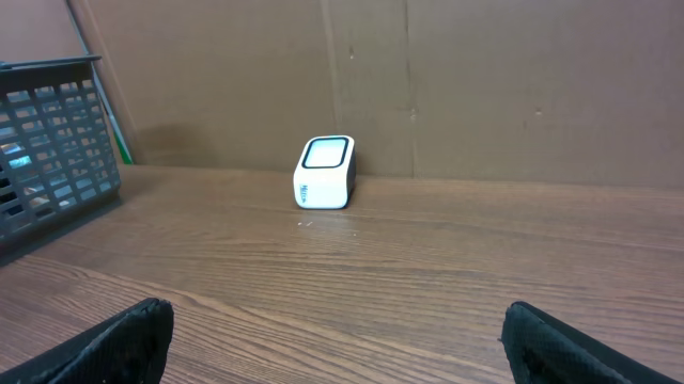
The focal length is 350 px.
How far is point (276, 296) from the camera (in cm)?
39.0
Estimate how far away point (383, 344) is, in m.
0.31
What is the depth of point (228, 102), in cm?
75.7
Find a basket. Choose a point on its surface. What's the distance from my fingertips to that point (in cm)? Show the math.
Where the fingertips would meet: pixel (337, 317), depth ≈ 9.5 cm
Basket: pixel (58, 161), depth ≈ 57.0 cm
Ahead = object depth − fingertip depth = 57.0 − 9.5 = 47.5 cm
Right of the fingertips ≈ -46.6 cm
Down from the fingertips ≈ -8.3 cm
Distance = √(ahead² + right² + down²) = √(47.5² + (-46.6)² + (-8.3)²) = 67.1 cm
